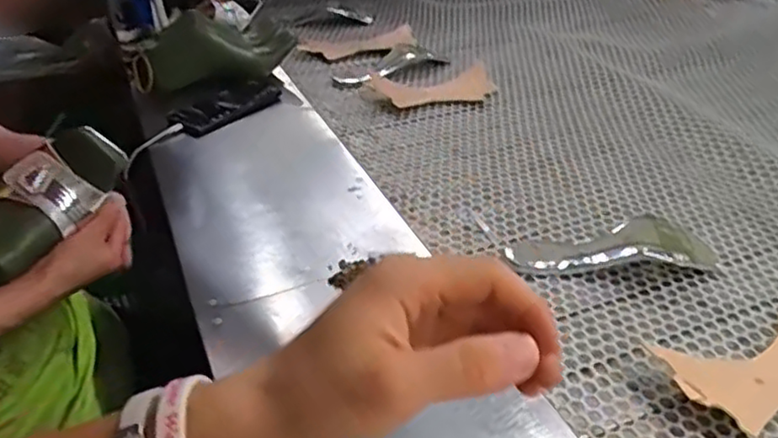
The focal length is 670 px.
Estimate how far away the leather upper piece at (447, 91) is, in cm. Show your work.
Edge pixels: (375, 93), (491, 79)
True size ≈ 20.0 cm
Apparent size = sqrt((491 - 375)^2 + (93 - 79)^2) = 117 px
Distance = focal length * true size / apparent size = 670 * 20.0 / 117 = 114.5 cm
